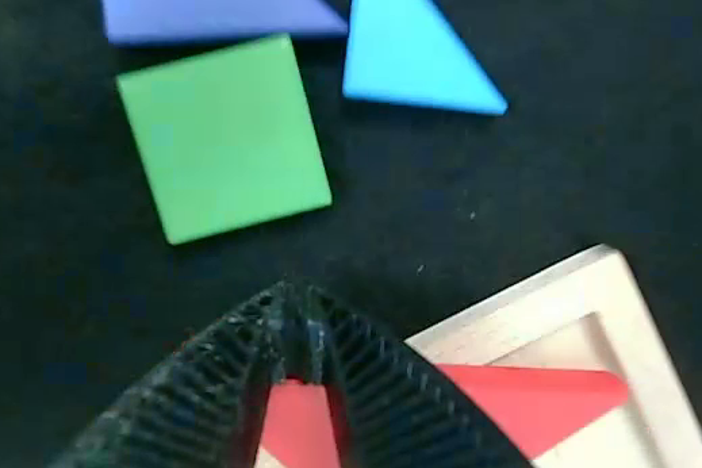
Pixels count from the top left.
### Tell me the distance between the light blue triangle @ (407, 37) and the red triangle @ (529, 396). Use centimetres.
8.4 centimetres

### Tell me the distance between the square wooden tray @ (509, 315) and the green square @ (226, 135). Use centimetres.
7.6 centimetres

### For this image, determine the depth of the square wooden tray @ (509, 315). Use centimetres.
14.2 centimetres

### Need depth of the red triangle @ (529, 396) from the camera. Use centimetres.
13.8 centimetres

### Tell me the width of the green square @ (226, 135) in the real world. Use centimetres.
3.6 centimetres

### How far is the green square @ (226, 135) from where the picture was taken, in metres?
0.127 metres

